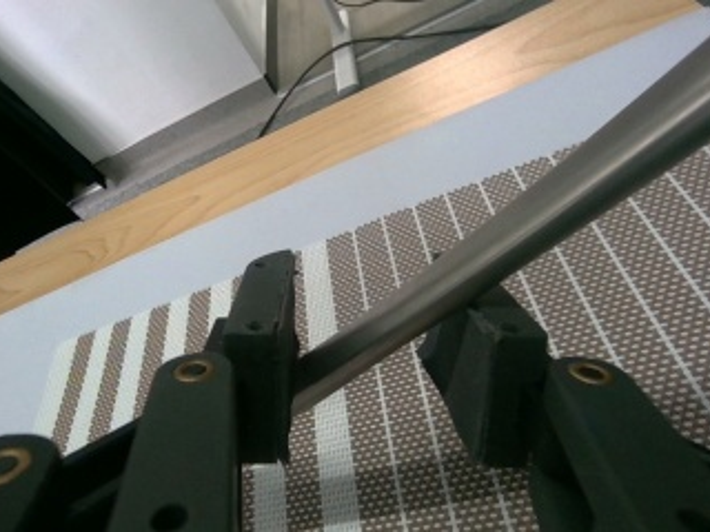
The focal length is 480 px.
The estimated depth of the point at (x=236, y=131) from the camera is 1615 millimetres.
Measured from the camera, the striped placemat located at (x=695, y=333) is 127 millimetres away.
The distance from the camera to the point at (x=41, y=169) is 1612 millimetres.
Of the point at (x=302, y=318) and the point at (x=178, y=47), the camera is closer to the point at (x=302, y=318).
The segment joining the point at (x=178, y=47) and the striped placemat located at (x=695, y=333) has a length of 1688 millimetres.
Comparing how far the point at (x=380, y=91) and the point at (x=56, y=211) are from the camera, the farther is the point at (x=56, y=211).
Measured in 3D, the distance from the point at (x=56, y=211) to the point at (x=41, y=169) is 452 millimetres.
